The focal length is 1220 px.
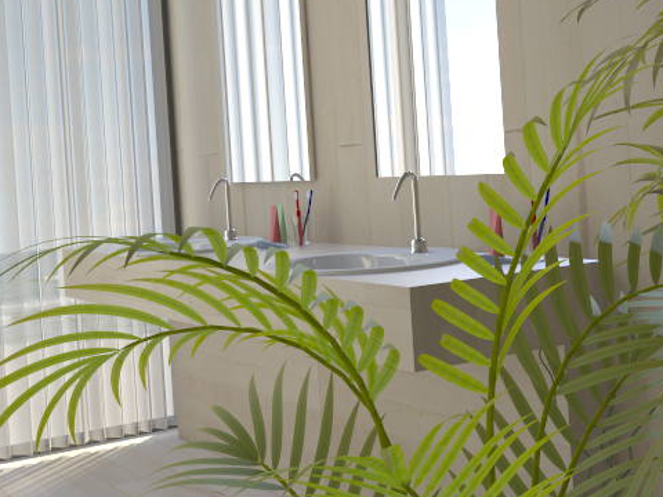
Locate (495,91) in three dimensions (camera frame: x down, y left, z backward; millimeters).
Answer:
(-401, -418, -3094)

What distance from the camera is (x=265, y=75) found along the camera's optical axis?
4.20 metres

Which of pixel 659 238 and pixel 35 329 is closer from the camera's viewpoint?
pixel 659 238

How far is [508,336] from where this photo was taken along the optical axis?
1.22 m

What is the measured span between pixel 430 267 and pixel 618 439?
0.59m

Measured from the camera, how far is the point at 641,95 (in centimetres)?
261

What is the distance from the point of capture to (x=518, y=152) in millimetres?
3025

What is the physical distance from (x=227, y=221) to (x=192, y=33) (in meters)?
0.92

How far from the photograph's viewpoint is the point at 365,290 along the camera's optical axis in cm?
269

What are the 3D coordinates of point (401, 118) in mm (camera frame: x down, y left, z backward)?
(-376, -200, -3507)

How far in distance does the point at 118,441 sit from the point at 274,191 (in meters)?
1.31

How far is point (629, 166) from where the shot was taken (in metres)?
2.67

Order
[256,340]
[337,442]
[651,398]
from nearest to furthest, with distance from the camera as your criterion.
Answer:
1. [651,398]
2. [337,442]
3. [256,340]

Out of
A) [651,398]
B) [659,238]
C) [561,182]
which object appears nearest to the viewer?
[659,238]

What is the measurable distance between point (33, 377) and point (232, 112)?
1235 millimetres

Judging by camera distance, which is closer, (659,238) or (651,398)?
(659,238)

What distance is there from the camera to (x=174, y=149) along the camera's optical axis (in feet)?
16.5

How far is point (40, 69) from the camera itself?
183 inches

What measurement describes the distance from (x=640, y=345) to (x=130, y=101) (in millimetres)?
3794

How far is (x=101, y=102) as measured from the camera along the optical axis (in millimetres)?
4752

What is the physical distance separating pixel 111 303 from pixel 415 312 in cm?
190

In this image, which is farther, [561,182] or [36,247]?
[36,247]

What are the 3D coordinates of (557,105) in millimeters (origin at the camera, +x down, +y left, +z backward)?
(-120, -190, -1012)
